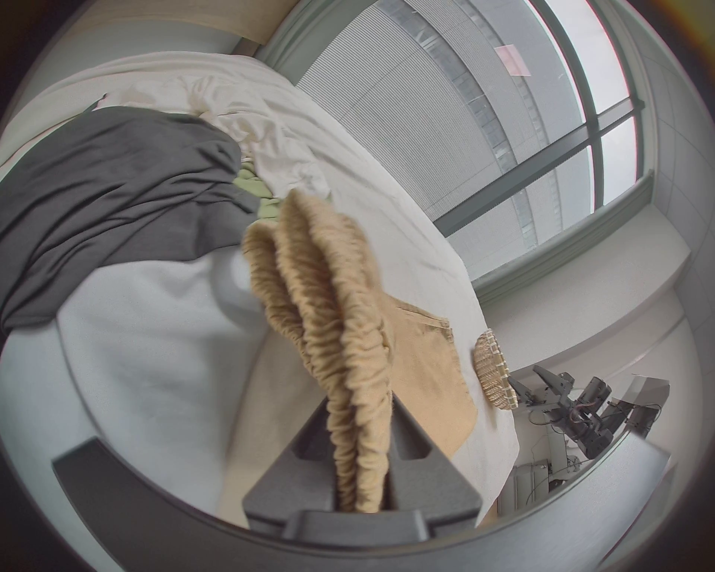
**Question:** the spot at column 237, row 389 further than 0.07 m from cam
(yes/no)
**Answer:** Yes.

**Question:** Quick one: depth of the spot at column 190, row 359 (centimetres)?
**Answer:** ~8.7 cm.

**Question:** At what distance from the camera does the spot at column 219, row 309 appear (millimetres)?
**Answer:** ~115 mm.

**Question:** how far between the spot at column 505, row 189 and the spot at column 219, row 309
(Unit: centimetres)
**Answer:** ~160.0 cm.

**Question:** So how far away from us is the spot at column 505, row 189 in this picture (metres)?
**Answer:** ~1.040 m.

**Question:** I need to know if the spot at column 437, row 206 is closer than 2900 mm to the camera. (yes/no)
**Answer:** Yes.

